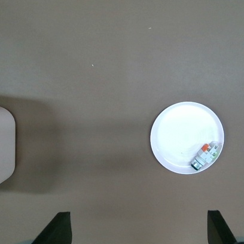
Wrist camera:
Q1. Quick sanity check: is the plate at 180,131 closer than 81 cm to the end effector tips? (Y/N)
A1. Y

